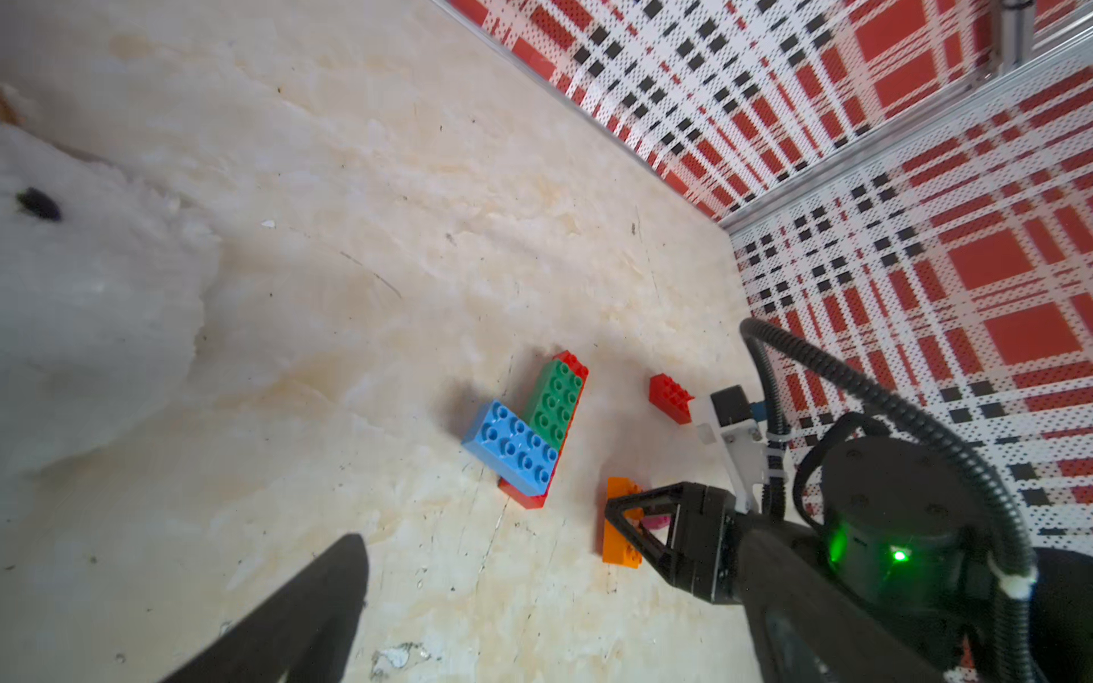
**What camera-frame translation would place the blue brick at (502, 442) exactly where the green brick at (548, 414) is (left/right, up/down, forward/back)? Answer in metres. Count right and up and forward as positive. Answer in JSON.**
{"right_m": 0.029, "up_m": 0.011, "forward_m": 0.037}

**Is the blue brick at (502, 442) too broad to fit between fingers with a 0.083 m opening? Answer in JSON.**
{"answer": false}

